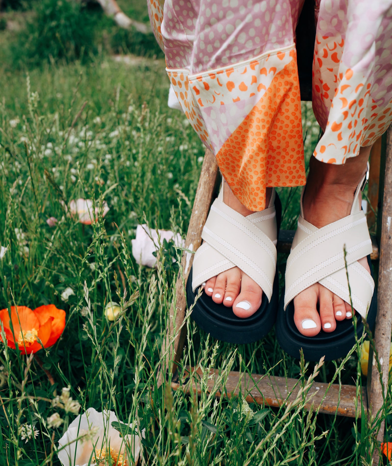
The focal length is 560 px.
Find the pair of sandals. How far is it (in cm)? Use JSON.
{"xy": [299, 275], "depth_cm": 58.6}
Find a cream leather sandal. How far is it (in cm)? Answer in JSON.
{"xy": [332, 275], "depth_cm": 57.7}
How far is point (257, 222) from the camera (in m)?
0.623
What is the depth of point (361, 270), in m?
0.583
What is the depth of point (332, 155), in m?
0.504
